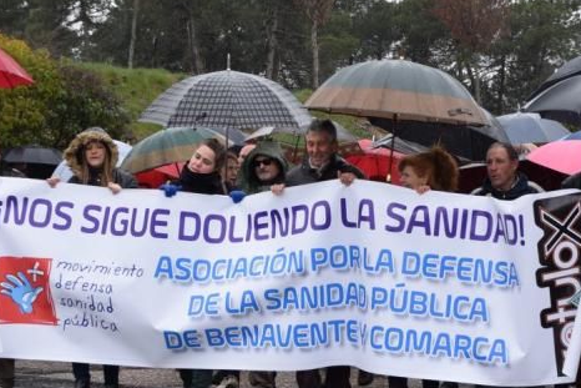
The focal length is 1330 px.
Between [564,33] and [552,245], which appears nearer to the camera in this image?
[552,245]

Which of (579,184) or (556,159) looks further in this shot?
(556,159)

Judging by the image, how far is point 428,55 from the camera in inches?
2206

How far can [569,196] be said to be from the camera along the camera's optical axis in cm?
881

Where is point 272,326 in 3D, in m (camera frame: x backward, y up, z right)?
(-9.15, -0.90, -0.12)

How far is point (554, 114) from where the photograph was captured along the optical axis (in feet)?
31.8

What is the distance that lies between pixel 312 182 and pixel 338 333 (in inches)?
42.7

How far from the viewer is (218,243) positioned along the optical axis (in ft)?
30.9

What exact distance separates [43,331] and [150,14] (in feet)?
137

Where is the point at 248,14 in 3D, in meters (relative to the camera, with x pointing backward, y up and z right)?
(-51.87, 6.96, -1.61)

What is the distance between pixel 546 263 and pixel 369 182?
1330 mm

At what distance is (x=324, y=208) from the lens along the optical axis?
359 inches

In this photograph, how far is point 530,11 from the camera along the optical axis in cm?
5414

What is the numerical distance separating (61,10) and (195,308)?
1921 inches

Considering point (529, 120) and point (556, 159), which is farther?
point (529, 120)

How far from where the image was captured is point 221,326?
30.3ft

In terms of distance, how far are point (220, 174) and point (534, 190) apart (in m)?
2.29

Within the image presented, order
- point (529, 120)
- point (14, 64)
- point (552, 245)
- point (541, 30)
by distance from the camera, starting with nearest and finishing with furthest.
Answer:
1. point (552, 245)
2. point (14, 64)
3. point (529, 120)
4. point (541, 30)

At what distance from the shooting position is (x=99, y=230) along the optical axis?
375 inches

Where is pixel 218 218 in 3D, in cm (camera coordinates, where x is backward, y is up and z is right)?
(-943, -17, -50)

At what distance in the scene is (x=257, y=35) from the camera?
52.6 meters

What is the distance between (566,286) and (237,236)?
91.0 inches

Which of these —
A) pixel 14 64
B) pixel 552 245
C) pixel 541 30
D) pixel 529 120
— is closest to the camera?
pixel 552 245
